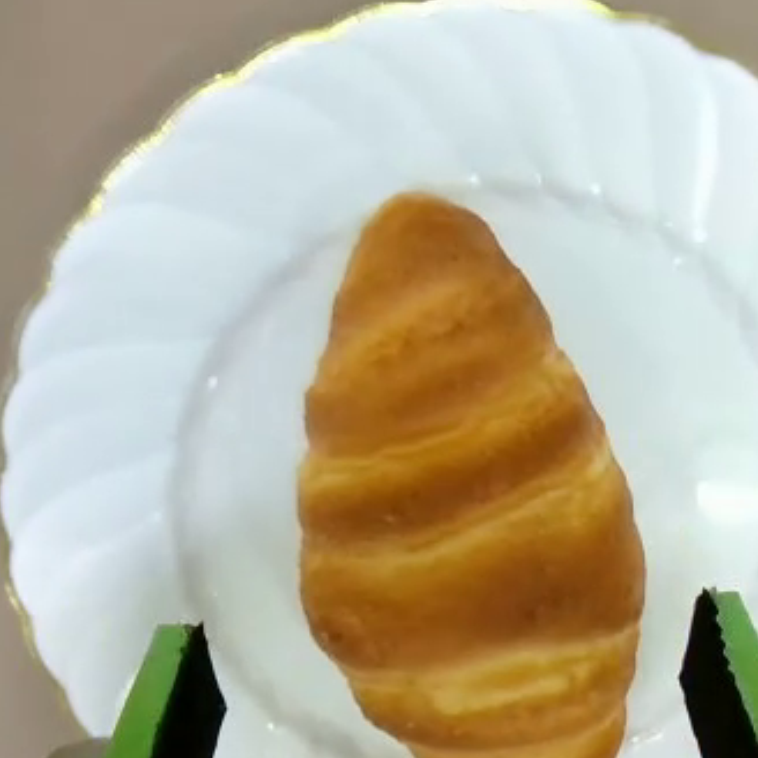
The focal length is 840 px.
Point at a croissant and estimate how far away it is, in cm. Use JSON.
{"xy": [472, 565], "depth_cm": 14.6}
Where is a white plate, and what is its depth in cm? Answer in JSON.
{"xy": [719, 271], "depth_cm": 17.0}
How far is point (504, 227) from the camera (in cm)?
16.6
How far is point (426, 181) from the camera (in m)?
0.163
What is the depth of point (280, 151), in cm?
15.9
